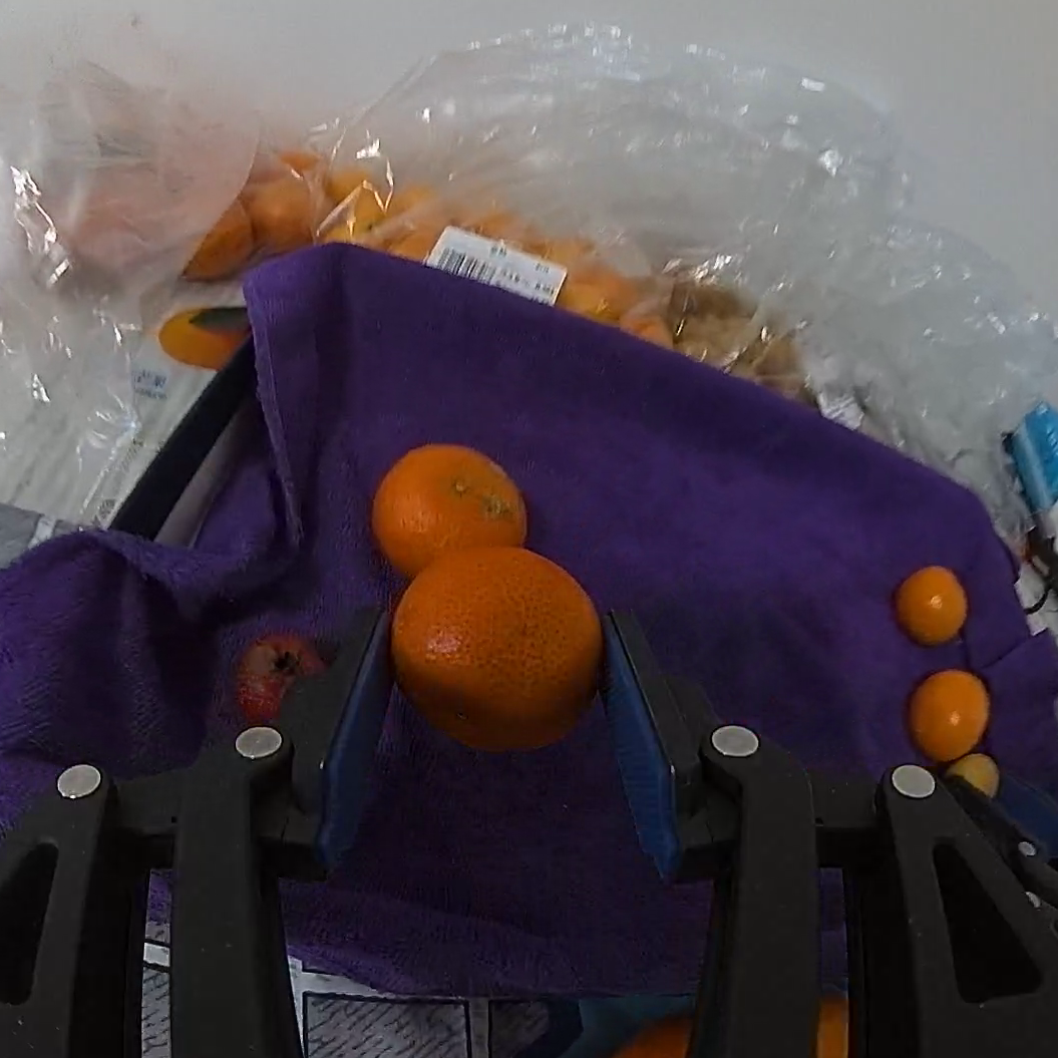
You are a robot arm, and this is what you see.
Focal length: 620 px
> I'd like to know which is nearer the camera: the purple towel or the small red fruit seen at (267, 670).
small red fruit
> How far does the camera sit from the gripped orange seen at (495, 633) in inches?
4
> Tell me if the gripped orange seen at (495, 633) would slide into a 0.6 inches opening without touching the sides. (Y/N)
N
